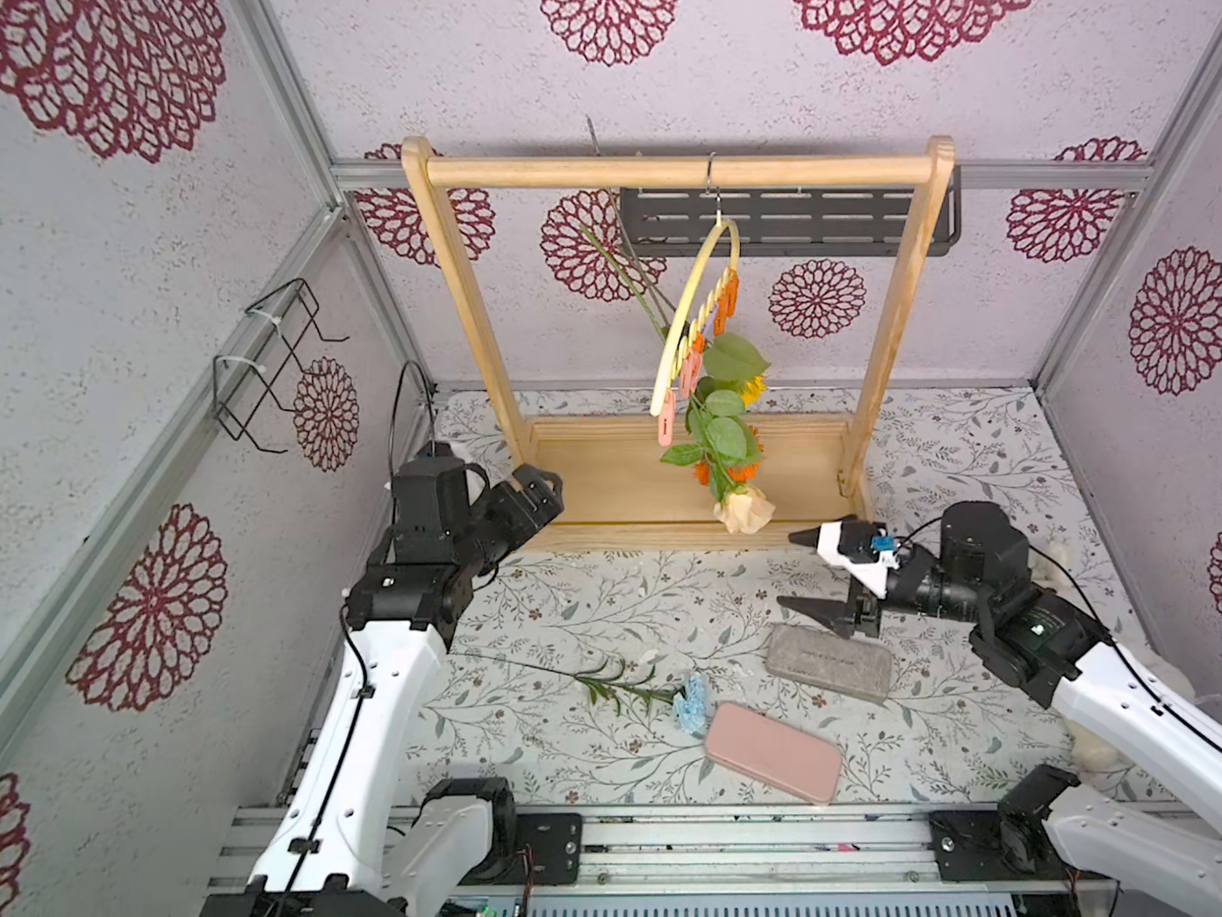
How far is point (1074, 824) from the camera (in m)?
0.614
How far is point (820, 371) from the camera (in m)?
1.274
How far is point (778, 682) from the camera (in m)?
0.881
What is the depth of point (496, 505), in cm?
68.9
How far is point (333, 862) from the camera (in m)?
0.394
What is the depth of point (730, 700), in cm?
86.8
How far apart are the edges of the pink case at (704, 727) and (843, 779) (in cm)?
17.8
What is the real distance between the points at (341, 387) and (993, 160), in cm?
103.8
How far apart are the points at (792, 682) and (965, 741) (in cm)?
22.8
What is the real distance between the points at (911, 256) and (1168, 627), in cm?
70.5
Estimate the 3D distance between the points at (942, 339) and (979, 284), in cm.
12.5
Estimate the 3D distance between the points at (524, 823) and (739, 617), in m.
0.373
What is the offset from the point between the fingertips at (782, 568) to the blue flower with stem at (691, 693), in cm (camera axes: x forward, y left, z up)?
14.2, 9.8, -18.3
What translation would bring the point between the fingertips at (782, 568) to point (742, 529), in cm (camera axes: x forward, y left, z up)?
14.1, 3.4, 2.4
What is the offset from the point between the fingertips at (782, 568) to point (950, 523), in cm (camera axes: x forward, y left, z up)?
-11.8, -13.1, 6.0
